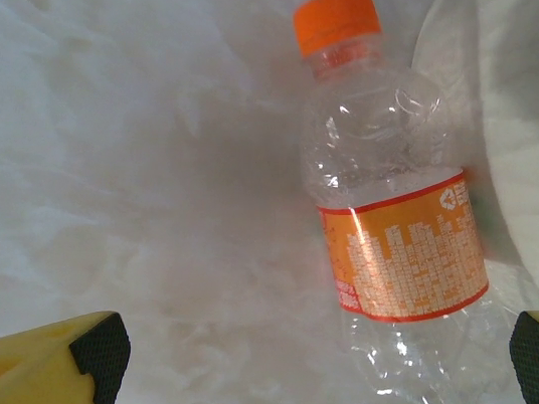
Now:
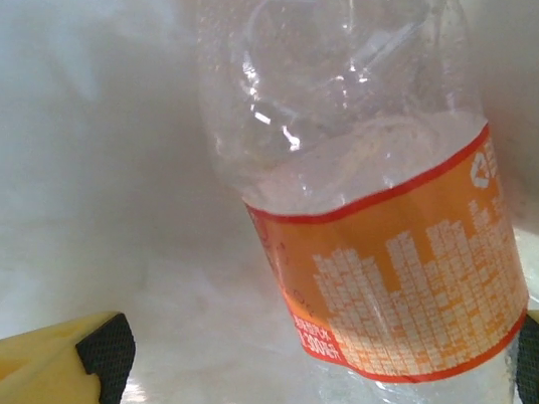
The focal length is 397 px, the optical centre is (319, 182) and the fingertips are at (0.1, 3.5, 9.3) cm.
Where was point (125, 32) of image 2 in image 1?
[219, 97]
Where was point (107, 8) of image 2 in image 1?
[211, 83]
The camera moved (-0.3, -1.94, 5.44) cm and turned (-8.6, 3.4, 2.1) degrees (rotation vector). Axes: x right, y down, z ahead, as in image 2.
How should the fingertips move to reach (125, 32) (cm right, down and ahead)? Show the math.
Same point in image 1: (219, 97)
Lens distortion: small
With the camera's turn undone = (219, 97) rotated by (8.6, -3.4, -2.1) degrees = (184, 34)
Shift in x = 184 - 125 = 59 px
Pixels from centre = 184 - 319 = -135 px
Depth = (focal length * move right - pixels from centre * move ahead) / shift = (397 * (-0.3) - (-135) * 5.44) / 59 = (-119.1 - (-734.4)) / 59 = 615.3 / 59 = 10.4 cm
Right of the camera = (x - centre x) * depth / focal length = (125 - 319) * 10.4 / 397 = -5.1 cm
Down from the camera = (y - centre y) * depth / focal length = (32 - 182) * 10.4 / 397 = -3.9 cm
Offset = (right, down, depth) - fingertips = (-5.1, -3.9, 10.4) - (0.1, 3.5, 9.3) = (-5.2, -7.4, 1.1) cm
Between the fingers? no
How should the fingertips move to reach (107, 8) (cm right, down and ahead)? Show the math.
Same point in image 1: (211, 83)
Lens distortion: small
With the camera's turn undone = (211, 83) rotated by (8.6, -3.4, -2.1) degrees = (174, 19)
Shift in x = 174 - 107 = 67 px
Pixels from centre = 174 - 319 = -145 px
Depth = (focal length * move right - pixels from centre * move ahead) / shift = (397 * (-0.3) - (-145) * 5.44) / 67 = (-119.1 - (-788.8)) / 67 = 669.7 / 67 = 10.0 cm
Right of the camera = (x - centre x) * depth / focal length = (107 - 319) * 10.0 / 397 = -5.3 cm
Down from the camera = (y - centre y) * depth / focal length = (8 - 182) * 10.0 / 397 = -4.4 cm
Offset = (right, down, depth) - fingertips = (-5.3, -4.4, 10.0) - (0.1, 3.5, 9.3) = (-5.4, -7.9, 0.7) cm
Between the fingers? no
